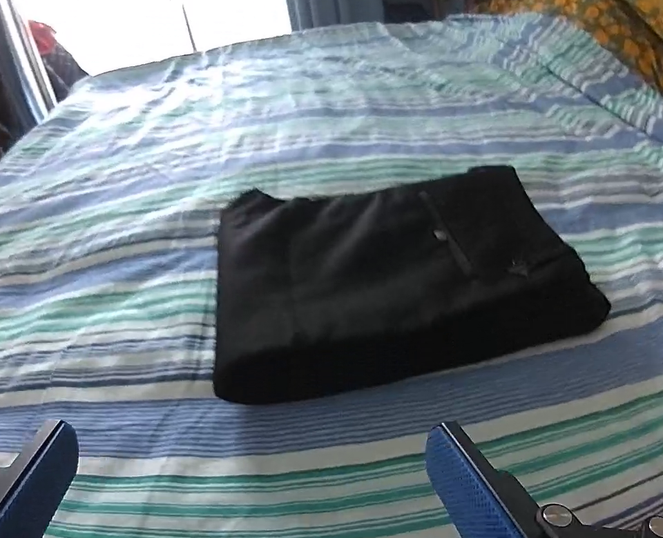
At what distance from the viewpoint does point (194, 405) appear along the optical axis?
0.27 m

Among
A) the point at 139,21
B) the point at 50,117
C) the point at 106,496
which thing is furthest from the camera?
the point at 139,21

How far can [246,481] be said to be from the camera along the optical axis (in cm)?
22.9

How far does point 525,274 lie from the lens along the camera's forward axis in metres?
0.30

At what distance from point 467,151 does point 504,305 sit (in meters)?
0.37

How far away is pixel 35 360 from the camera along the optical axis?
0.31 m

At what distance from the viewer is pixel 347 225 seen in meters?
0.38

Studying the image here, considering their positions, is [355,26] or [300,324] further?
[355,26]

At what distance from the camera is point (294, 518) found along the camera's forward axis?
0.21m

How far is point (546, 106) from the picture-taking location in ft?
2.46

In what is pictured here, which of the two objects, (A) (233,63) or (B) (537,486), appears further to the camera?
(A) (233,63)

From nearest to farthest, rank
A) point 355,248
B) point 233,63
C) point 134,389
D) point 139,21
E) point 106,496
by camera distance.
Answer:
point 106,496 < point 134,389 < point 355,248 < point 233,63 < point 139,21

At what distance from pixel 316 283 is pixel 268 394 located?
0.09 m

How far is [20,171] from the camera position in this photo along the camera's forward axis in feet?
2.28

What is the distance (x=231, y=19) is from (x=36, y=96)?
54.20 inches

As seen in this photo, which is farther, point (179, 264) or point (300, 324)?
point (179, 264)

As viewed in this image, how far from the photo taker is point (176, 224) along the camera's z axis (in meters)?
0.47

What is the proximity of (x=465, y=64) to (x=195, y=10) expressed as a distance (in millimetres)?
1988

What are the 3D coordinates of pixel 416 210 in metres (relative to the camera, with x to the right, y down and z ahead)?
(0.078, -0.053, 0.380)

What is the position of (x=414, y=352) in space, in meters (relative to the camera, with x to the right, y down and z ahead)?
(0.058, 0.055, 0.282)

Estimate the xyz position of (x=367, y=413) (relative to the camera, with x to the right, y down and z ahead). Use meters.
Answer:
(0.025, 0.093, 0.266)

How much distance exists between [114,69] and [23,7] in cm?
171.0

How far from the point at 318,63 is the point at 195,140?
58.5 cm
